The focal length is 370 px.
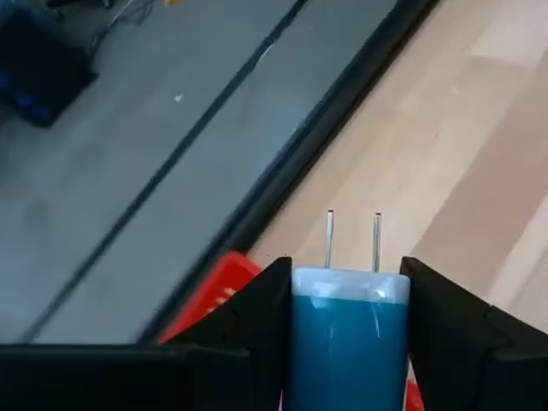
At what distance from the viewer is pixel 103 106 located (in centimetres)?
220.6

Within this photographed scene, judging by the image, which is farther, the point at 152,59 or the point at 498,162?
the point at 152,59

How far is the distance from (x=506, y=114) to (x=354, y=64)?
12.2 cm

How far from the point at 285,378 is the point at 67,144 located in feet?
7.94

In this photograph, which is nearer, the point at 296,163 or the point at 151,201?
the point at 296,163

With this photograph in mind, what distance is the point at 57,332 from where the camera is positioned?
1534mm

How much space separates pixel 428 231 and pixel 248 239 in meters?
0.12

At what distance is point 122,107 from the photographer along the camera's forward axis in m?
2.11

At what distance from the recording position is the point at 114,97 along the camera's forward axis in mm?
2199

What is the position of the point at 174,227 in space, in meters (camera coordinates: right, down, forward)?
(-0.399, 0.091, 1.536)

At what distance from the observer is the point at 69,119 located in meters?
2.31

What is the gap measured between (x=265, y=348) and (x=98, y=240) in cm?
179.5

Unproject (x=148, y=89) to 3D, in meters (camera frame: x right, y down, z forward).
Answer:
(-0.676, -0.632, 2.088)

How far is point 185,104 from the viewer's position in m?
1.89

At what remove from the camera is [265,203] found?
270mm

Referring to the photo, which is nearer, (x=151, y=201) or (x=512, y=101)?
(x=512, y=101)

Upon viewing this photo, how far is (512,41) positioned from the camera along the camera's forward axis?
255 mm

